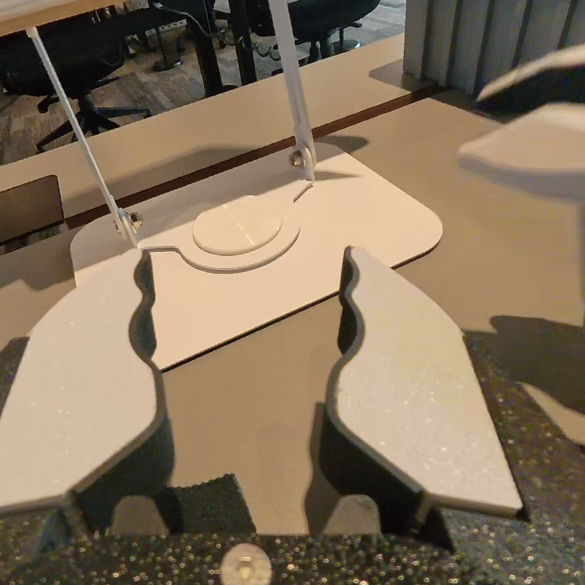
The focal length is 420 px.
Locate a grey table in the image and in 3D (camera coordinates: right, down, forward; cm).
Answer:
(481, 210), at (11.7, -5.2, 28.1)

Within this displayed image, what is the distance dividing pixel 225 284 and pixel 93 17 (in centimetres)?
153.0

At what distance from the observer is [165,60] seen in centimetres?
311.7

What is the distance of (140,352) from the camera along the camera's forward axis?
0.089 meters

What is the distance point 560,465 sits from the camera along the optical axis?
0.070m

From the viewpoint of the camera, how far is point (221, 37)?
3329 mm

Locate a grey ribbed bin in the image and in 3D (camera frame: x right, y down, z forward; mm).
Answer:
(561, 5), at (179, -195, 304)

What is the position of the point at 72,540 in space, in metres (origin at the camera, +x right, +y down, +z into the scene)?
(-0.034, 0.038, 0.061)

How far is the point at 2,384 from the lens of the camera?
0.239 ft

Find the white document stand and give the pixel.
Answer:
(291,248)

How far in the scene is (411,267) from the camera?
25.1 cm

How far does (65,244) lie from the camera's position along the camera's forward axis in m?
0.303

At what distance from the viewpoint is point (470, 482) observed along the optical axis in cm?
6.6

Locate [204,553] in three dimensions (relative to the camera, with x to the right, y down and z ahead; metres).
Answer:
(-0.011, 0.031, 0.050)
